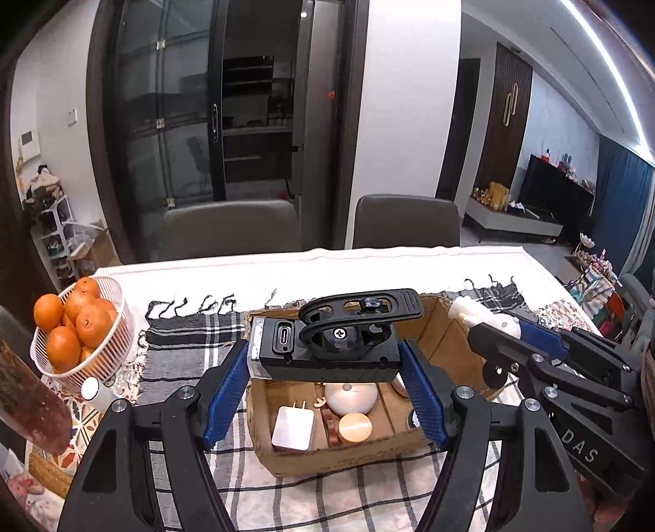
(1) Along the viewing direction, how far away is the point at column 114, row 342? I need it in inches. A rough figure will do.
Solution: Around 11 inches
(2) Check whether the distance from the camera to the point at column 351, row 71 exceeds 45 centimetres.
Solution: Yes
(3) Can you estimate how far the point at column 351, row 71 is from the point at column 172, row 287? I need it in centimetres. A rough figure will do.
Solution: Around 124 centimetres
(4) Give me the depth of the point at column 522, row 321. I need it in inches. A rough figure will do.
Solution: Around 5 inches
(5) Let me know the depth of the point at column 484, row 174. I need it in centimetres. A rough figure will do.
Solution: Around 222 centimetres
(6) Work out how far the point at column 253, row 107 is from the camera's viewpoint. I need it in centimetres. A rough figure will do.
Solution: Around 268 centimetres
